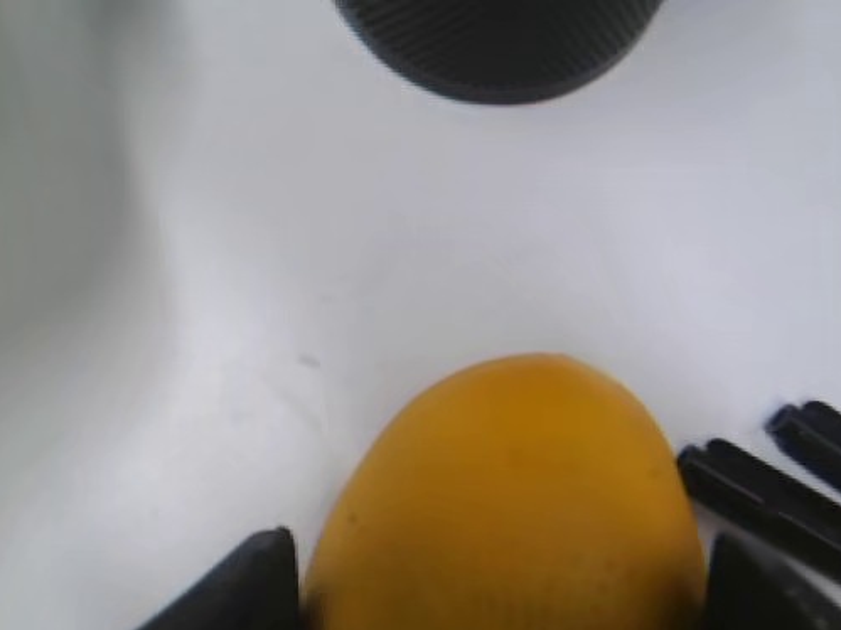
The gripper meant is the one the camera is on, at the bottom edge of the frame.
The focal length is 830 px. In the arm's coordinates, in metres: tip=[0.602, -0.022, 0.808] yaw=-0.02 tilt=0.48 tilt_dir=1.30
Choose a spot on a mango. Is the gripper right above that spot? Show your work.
Mango: at (508, 590)
Where the gripper would land: (500, 618)
Error right in the image ≈ -0.001 m
Error up in the image ≈ 0.007 m
Image right, in the arm's axes = (cos(yaw), sin(yaw)) = (cos(-0.02), sin(-0.02)) = (1.000, -0.020)
Image up, in the arm's axes = (-sin(yaw), cos(yaw)) = (0.020, 1.000)
Move = error right × image right + error up × image up = -0.001 × (1.000, -0.020) + 0.007 × (0.020, 1.000) = (-0.001, 0.007) m
Target = tip + move = (0.602, -0.022) + (-0.001, 0.007) = (0.601, -0.015) m
Distance to move = √((-0.001)² + 0.007²) = 0.007 m
Lined up (within 0.02 m)? 0.007 < 0.02, so yes
